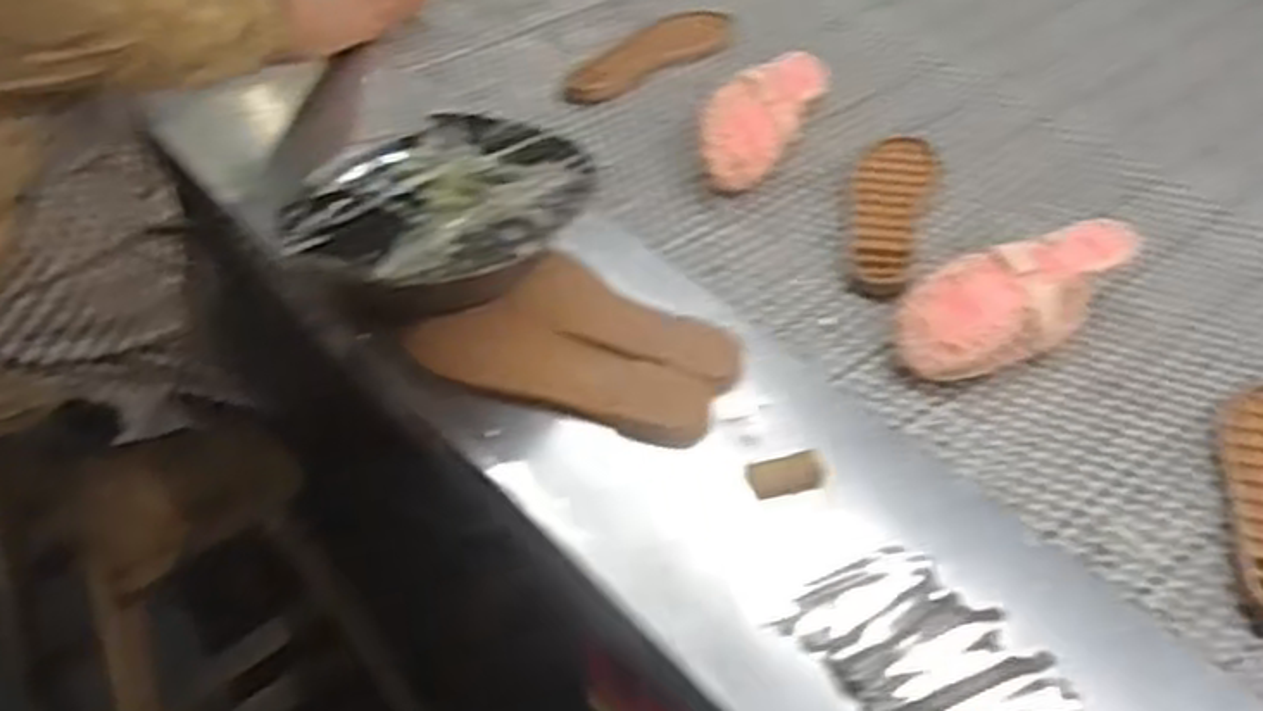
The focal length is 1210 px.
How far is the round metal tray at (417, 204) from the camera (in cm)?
91.5
